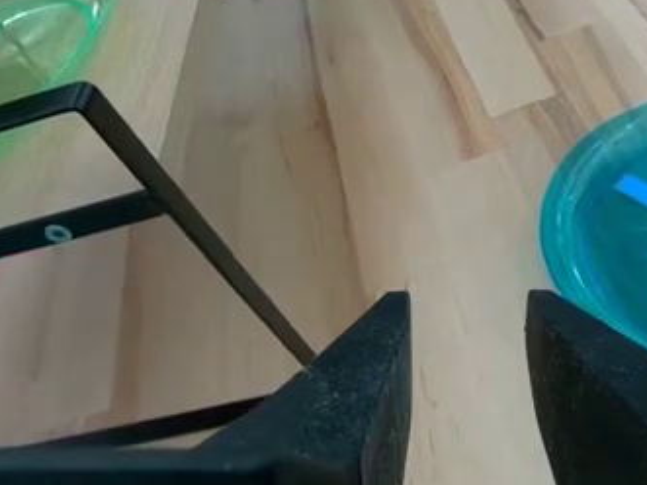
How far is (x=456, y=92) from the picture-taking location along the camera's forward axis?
0.380 metres

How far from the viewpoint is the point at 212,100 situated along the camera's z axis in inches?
18.36

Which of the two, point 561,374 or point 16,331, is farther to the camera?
point 16,331

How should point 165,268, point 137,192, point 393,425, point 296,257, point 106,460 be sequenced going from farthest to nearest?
point 165,268
point 296,257
point 137,192
point 393,425
point 106,460

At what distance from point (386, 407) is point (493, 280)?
23.5 cm

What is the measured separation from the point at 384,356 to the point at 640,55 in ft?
1.113

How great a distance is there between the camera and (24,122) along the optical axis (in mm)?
170

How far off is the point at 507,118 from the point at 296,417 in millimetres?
318

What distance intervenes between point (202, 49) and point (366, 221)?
0.136m

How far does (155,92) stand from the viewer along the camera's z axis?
0.219 metres

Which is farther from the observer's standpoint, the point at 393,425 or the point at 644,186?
the point at 644,186

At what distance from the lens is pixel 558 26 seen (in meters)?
0.381

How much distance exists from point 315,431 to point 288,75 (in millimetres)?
413

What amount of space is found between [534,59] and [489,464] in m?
0.243

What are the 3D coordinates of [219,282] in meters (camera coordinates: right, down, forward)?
(-0.054, 0.021, 0.360)

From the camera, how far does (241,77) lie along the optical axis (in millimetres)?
472

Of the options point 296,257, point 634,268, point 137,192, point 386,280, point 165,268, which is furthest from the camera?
point 165,268

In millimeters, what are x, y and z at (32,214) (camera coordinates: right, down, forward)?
(-85, -9, 202)

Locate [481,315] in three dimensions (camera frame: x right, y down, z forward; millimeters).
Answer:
(73, 34, 287)

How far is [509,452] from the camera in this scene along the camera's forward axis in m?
0.248

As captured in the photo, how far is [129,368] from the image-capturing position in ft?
1.138

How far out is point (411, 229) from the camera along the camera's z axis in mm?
331

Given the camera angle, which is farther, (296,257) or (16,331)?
(16,331)
